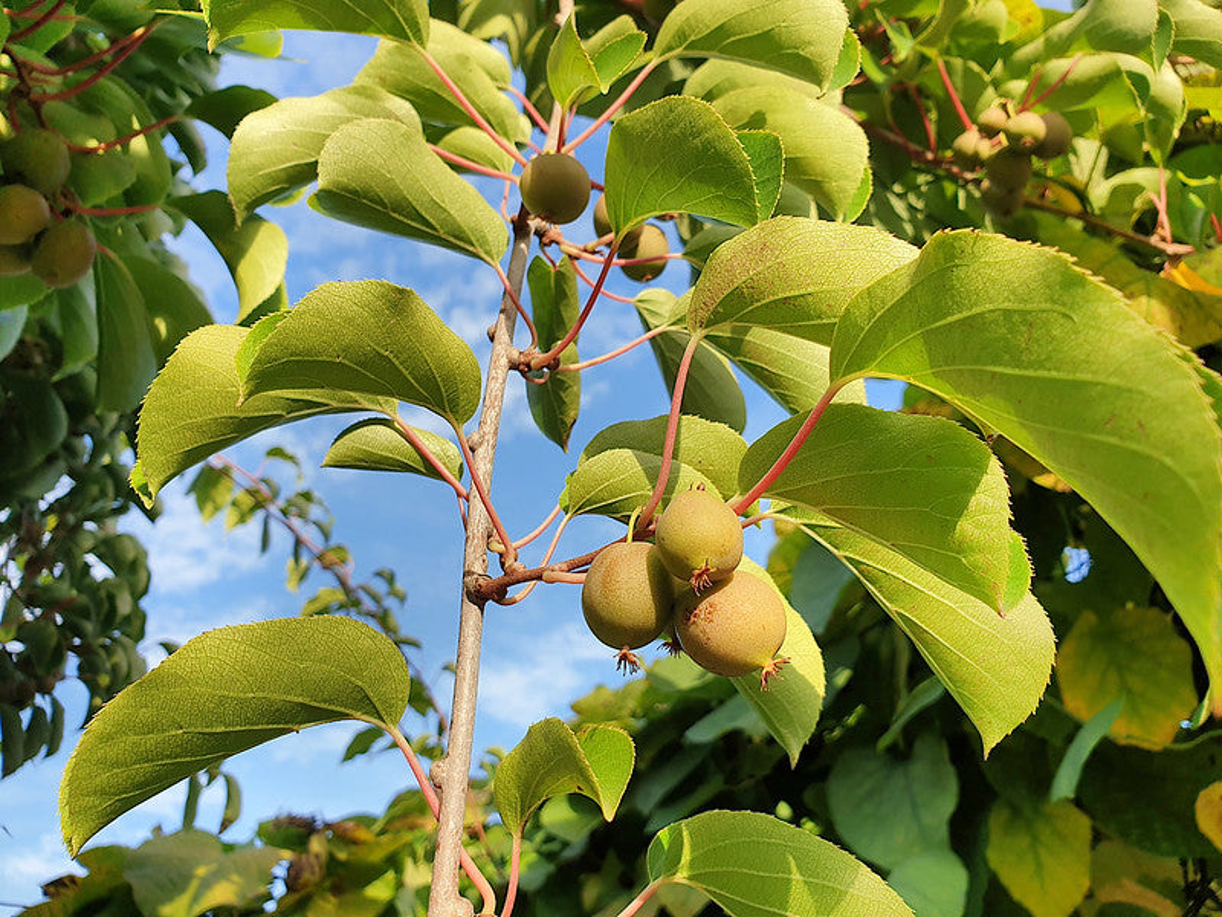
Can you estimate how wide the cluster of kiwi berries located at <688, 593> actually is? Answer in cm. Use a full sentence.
A gripper closing on the cluster of kiwi berries located at <688, 593> needs an opening of about 4.6 centimetres.

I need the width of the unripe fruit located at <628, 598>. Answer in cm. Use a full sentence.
Width-wise, the unripe fruit located at <628, 598> comes in at 2.0 centimetres.

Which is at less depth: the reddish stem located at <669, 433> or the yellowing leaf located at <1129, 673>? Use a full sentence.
The nearer to the camera, of the reddish stem located at <669, 433> and the yellowing leaf located at <1129, 673>, is the reddish stem.

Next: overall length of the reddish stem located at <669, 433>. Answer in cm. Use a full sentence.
Based on the photo, the length of the reddish stem located at <669, 433> is estimated at 4.9 centimetres.

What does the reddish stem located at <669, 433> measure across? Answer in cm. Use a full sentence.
The breadth of the reddish stem located at <669, 433> is about 0.2 centimetres.

